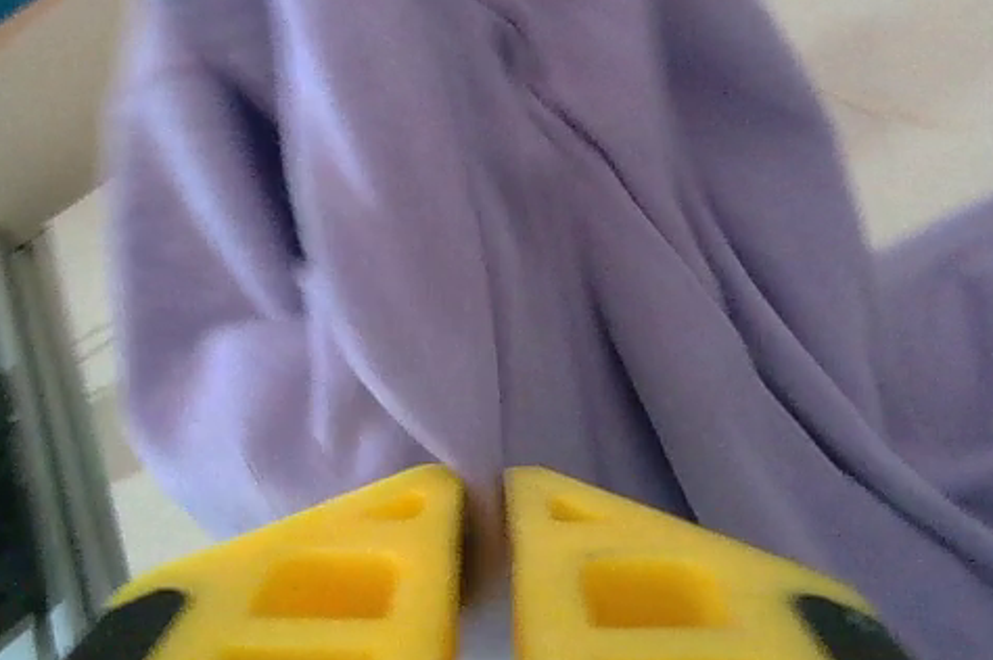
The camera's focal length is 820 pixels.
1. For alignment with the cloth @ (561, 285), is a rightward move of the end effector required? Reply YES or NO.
YES
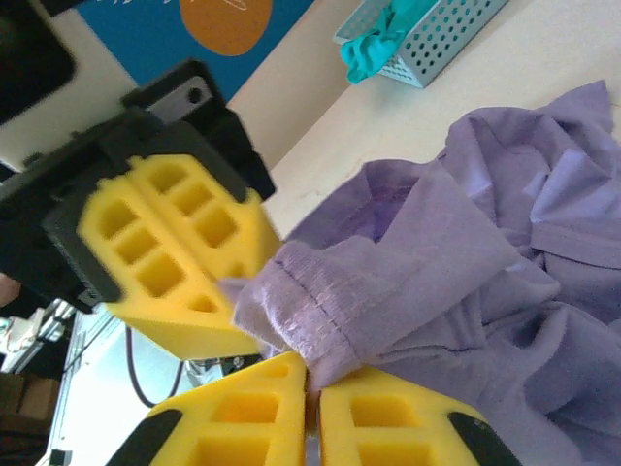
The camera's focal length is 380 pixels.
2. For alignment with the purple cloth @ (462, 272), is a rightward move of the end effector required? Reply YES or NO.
YES
